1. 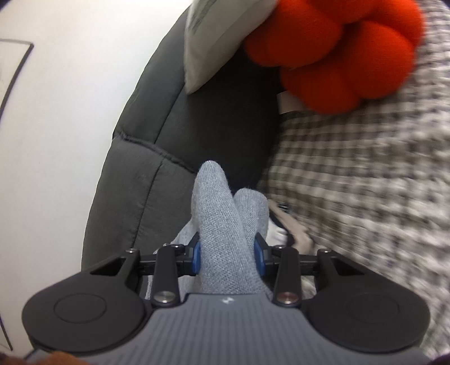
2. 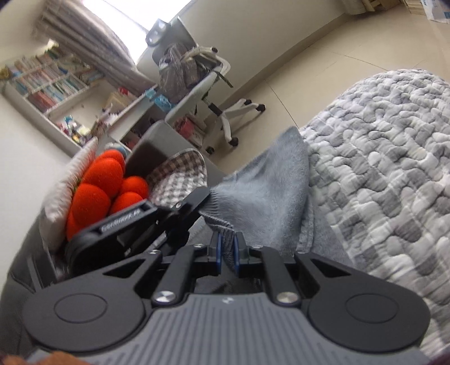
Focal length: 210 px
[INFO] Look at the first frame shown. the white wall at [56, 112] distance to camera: 54.6 centimetres
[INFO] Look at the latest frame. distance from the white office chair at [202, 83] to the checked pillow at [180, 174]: 78.5 centimetres
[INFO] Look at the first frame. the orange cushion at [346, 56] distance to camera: 22.5 centimetres
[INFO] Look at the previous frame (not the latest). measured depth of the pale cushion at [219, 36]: 24.4 centimetres
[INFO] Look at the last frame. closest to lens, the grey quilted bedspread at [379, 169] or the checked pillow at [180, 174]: the grey quilted bedspread
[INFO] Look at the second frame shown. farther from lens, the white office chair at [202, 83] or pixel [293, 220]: the white office chair at [202, 83]
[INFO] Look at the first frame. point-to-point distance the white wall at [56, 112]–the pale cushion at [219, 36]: 69.4 centimetres
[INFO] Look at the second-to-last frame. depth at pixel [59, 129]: 56.1 centimetres
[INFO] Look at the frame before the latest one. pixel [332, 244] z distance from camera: 28.3 centimetres
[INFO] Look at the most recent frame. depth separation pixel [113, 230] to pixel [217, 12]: 128.6 centimetres
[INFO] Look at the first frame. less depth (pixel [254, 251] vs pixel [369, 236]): pixel [254, 251]
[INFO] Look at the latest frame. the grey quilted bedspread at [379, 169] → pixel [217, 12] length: 202.3 centimetres
